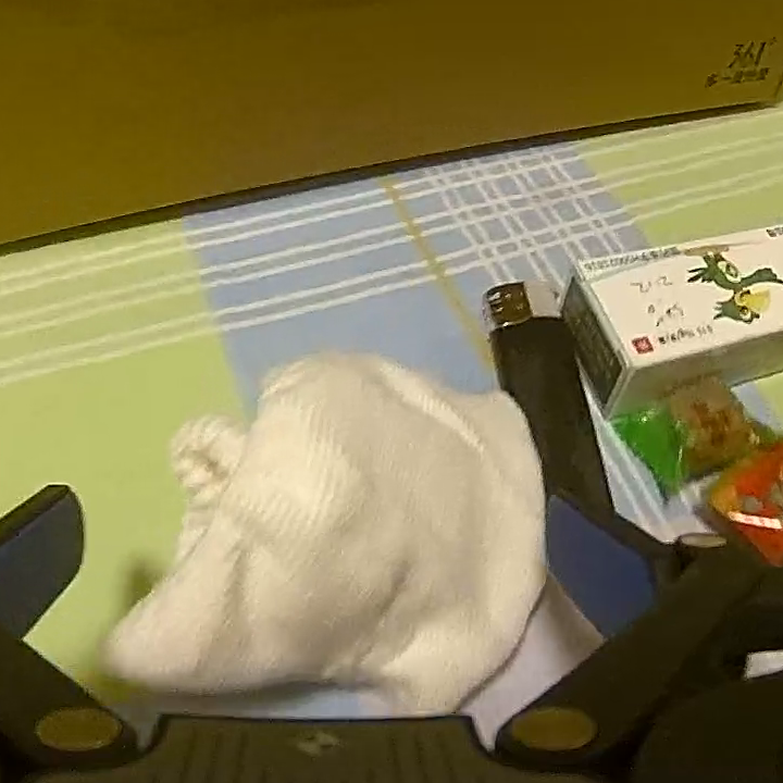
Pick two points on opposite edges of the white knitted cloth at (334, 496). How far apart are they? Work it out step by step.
True span ≈ 6.9 cm
Edges: (320, 682), (346, 355)
Span in the image = sqrt((346 - 320)^2 + (682 - 355)^2) = 328 px
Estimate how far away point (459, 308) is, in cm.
24.5
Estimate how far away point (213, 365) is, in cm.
23.1
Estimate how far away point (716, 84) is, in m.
0.29
